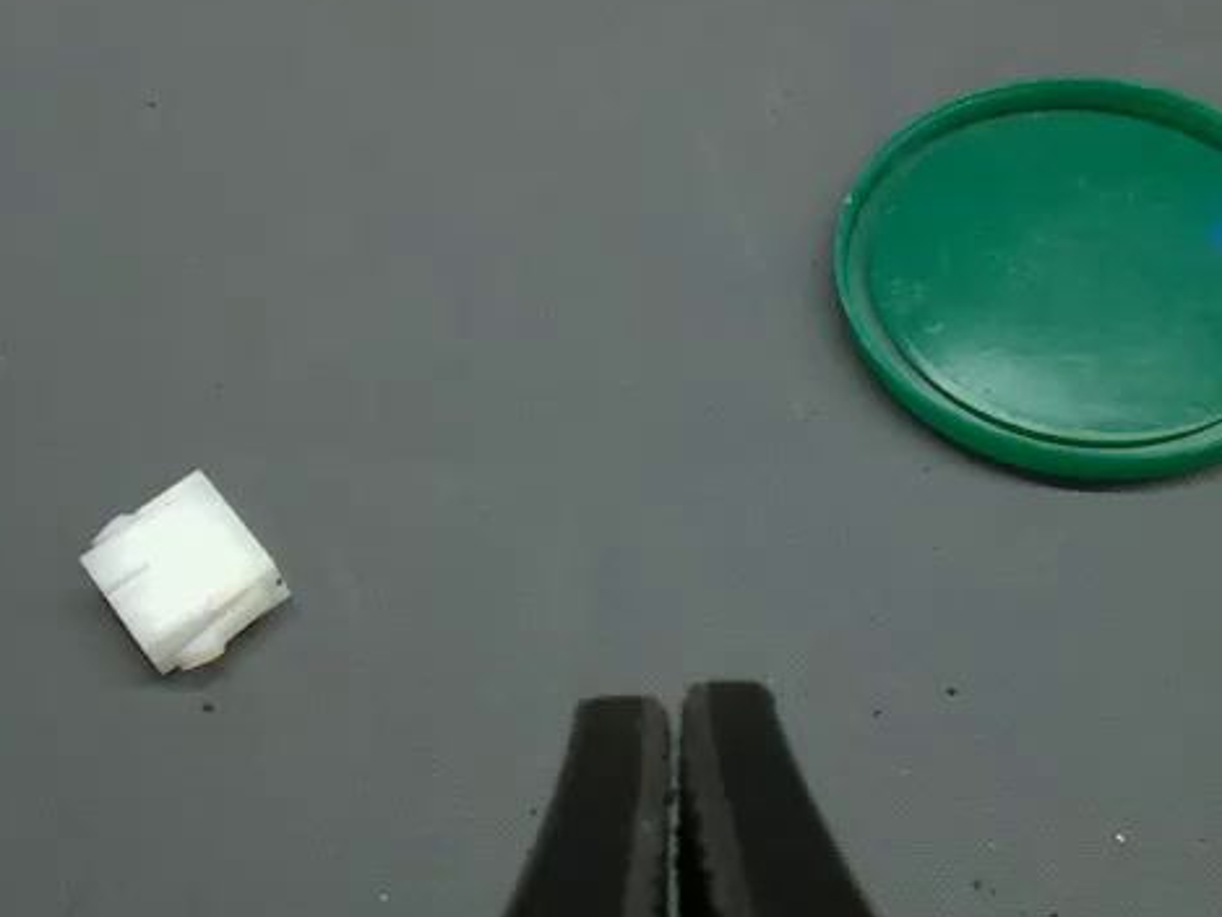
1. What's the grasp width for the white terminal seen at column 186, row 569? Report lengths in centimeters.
2.4
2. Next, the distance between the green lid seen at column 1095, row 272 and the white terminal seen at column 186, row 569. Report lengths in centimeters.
16.2
